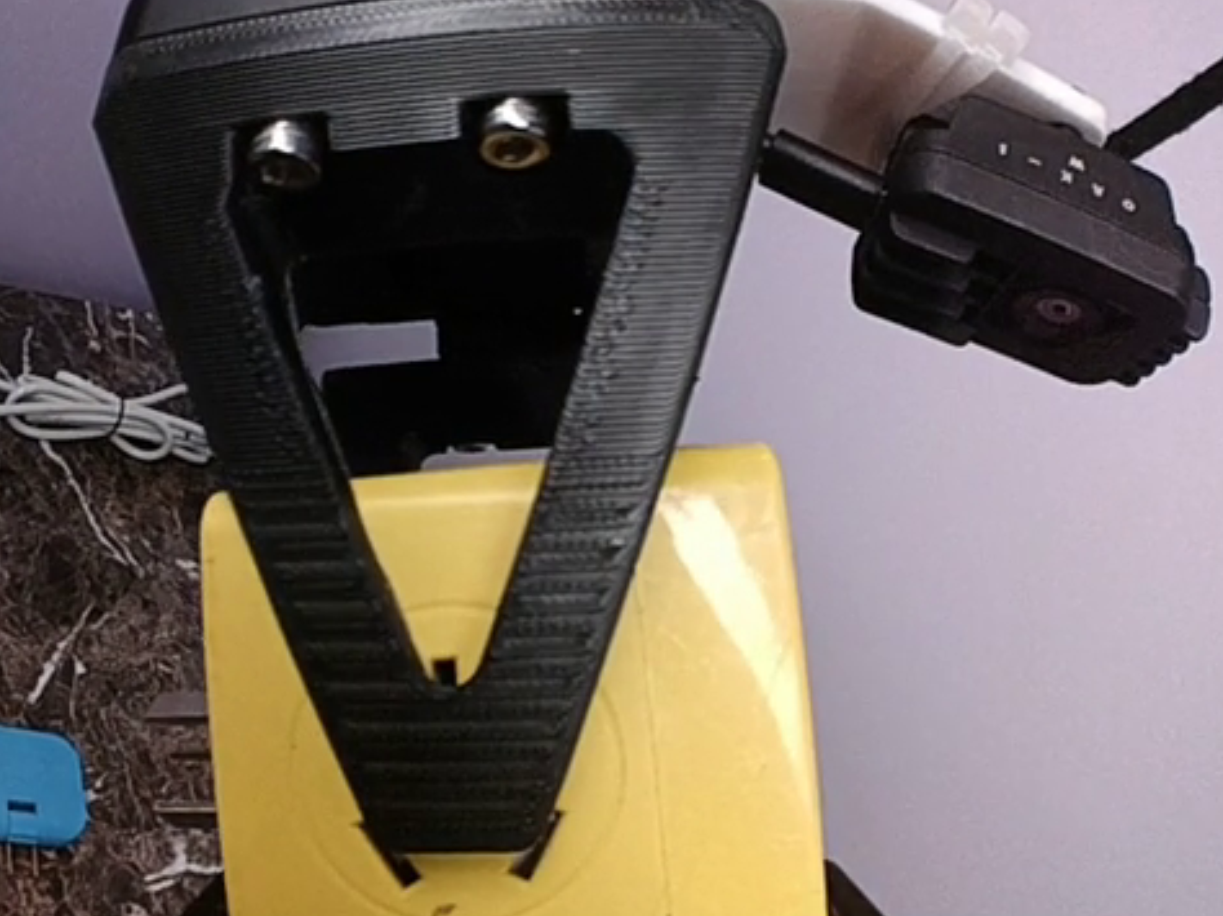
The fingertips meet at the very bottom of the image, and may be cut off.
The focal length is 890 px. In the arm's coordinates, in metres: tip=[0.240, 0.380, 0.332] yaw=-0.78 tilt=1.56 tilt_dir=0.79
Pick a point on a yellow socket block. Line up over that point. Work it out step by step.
Yellow socket block: pixel (723, 718)
Going straight down, the gripper lands at: (533, 911)
Error right in the picture ≈ -0.007 m (measured in the arm's xy plane; from this camera angle, the point appears right of the landing spot)
Error up in the picture ≈ -0.001 m
Picture right, in the arm's axes = (cos(yaw), sin(yaw)) = (cos(-0.78), sin(-0.78)) = (0.711, -0.703)
Picture up, in the arm's axes = (-sin(yaw), cos(yaw)) = (0.703, 0.711)
Move = error right · picture right + error up · picture up = -0.007 · (0.711, -0.703) + (-0.001) · (0.703, 0.711) = (-0.006, 0.004) m
Target = tip + move = (0.240, 0.380) + (-0.006, 0.004) = (0.234, 0.384) m
Distance to move = √((-0.006)² + 0.004²) = 0.007 m
Lined up to begin with (within 0.02 m)? 0.007 < 0.02, so yes
